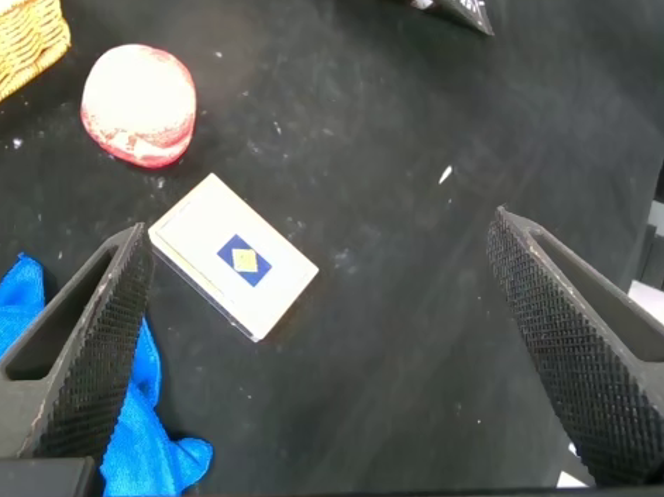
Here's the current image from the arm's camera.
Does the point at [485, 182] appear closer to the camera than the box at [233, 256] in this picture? no
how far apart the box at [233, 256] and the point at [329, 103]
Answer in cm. 16.4
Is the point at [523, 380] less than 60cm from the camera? yes
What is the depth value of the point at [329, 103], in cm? 37.3
